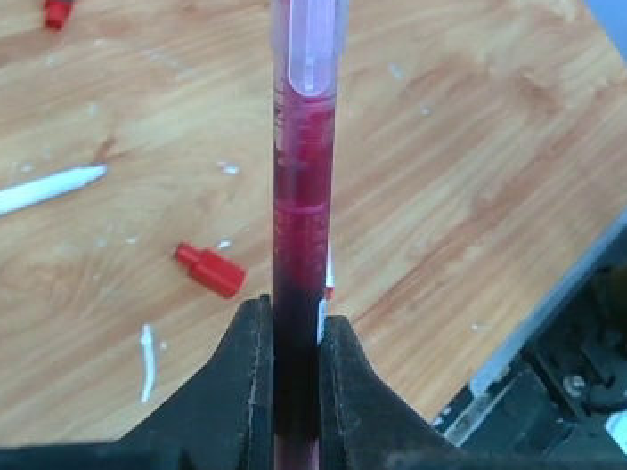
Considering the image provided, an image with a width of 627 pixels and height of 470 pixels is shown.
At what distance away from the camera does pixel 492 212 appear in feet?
1.516

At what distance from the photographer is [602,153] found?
56.8 centimetres

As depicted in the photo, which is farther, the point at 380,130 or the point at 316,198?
the point at 380,130

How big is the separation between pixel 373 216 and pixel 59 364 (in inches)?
7.69

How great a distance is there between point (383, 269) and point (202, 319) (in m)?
0.117

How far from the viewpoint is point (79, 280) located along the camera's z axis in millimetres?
296

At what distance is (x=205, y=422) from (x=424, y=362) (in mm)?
309

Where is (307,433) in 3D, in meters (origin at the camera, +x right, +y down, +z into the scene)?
(-0.001, 0.036, 0.125)

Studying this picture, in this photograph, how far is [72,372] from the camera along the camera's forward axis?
0.280 meters

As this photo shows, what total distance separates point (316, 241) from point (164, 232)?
8.82 inches

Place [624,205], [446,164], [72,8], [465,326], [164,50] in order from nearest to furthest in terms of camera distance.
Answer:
[72,8], [164,50], [465,326], [446,164], [624,205]

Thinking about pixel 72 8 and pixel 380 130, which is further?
pixel 380 130

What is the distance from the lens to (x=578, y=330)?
45.1 centimetres

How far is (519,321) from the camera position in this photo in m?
0.438

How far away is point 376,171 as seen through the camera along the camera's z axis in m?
0.417

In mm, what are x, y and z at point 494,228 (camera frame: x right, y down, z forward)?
(118, -4, 458)

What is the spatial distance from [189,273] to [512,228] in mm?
241

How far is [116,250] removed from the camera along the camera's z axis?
31.0 centimetres

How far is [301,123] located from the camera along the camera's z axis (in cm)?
10.4

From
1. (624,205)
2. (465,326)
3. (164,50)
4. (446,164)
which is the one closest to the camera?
(164,50)

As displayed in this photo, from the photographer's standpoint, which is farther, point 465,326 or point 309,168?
point 465,326

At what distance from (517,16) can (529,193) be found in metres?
0.171

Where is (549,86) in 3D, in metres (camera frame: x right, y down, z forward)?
(0.190, -0.119, 0.561)
